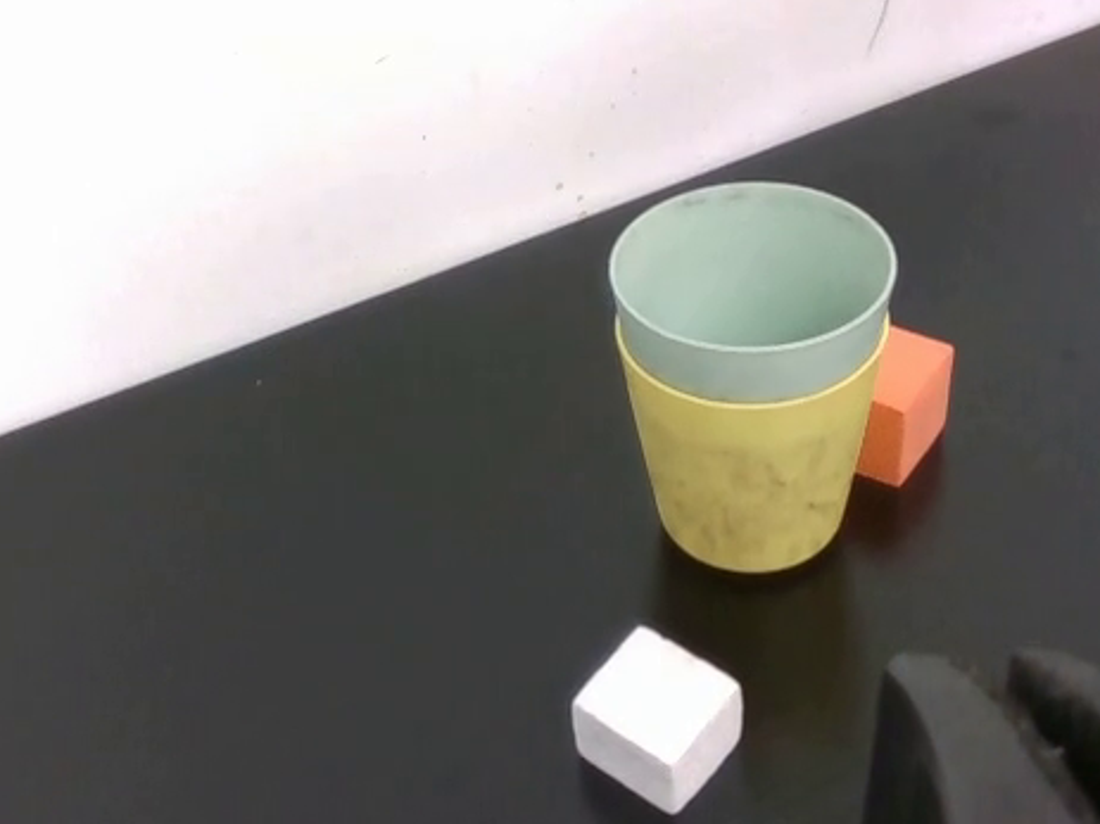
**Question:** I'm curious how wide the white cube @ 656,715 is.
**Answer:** That'd be about 4.4cm.

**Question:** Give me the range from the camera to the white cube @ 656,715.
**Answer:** Estimated at 40.4cm.

